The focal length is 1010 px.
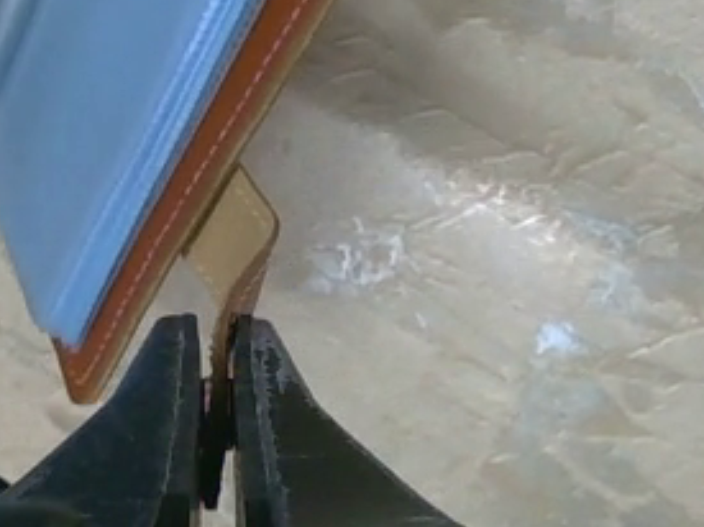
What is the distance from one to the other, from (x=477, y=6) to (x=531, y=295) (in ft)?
0.203

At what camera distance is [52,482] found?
83 mm

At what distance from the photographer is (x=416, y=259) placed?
0.726ft

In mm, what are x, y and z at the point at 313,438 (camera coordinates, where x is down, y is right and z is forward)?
(17, -4, 98)

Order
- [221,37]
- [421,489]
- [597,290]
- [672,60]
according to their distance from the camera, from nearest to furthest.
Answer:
[221,37] → [672,60] → [597,290] → [421,489]

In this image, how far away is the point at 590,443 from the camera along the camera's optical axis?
230mm

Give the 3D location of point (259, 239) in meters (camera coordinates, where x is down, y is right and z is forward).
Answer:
(-0.004, -0.015, 0.159)

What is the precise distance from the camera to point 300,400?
0.109 meters

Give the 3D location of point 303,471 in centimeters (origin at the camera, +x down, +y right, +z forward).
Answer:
(1.8, -0.4, 8.9)

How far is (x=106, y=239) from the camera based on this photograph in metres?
0.176

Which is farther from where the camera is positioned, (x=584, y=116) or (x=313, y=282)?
(x=313, y=282)

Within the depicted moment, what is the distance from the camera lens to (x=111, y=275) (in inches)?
7.01

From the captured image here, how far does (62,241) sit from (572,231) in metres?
0.102

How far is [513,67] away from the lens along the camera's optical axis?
201 millimetres

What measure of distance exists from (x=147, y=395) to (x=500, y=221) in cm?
12.1

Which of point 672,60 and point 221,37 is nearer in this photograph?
point 221,37

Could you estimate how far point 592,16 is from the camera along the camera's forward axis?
0.194 m

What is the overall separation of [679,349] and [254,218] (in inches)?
4.04

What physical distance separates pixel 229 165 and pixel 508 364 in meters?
0.092

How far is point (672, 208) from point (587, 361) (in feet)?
0.125

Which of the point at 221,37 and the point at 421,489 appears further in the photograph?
the point at 421,489

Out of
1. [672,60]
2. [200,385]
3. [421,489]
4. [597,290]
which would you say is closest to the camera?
[200,385]

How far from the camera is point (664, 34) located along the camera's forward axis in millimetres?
193
